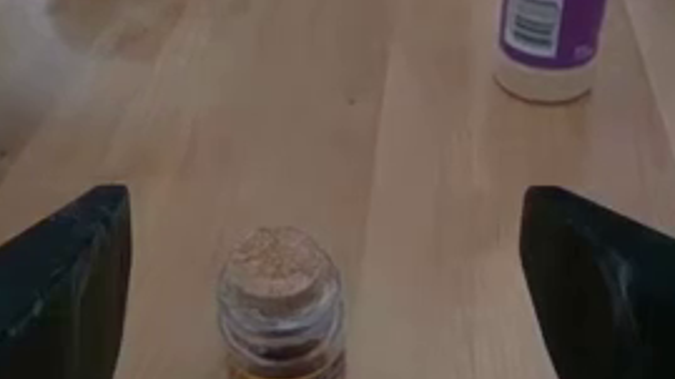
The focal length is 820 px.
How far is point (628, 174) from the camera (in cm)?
34.5
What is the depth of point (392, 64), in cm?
42.9
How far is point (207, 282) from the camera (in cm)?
31.8
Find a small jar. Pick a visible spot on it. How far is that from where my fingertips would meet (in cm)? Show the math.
Where the fingertips would meet: pixel (331, 225), depth: about 11.0 cm
Small jar: pixel (282, 304), depth: about 23.8 cm
Forward = object depth - fingertip depth = 23.8 - 11.0 = 12.8 cm
Right of the fingertips: about -0.2 cm
Down from the fingertips: about 4.6 cm
Distance = sqrt(forward^2 + right^2 + down^2) = sqrt(12.8^2 + (-0.2)^2 + 4.6^2) = 13.6 cm
